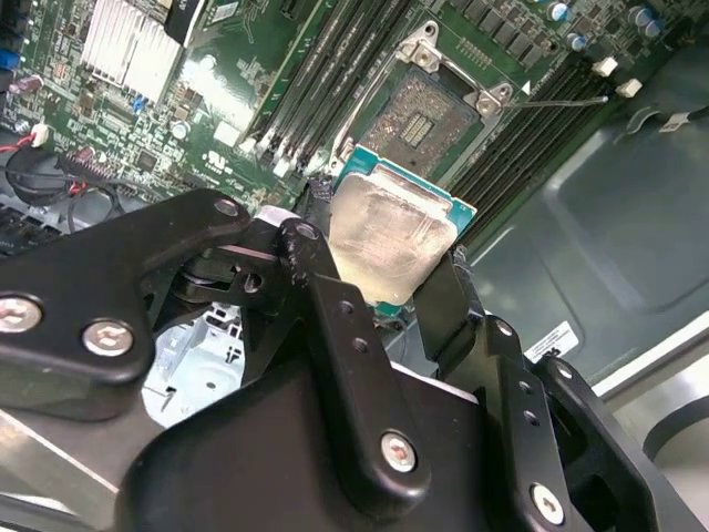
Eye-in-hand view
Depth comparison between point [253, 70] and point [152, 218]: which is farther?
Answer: point [253, 70]
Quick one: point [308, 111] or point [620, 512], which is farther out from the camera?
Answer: point [308, 111]
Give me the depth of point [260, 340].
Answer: 10.5 cm
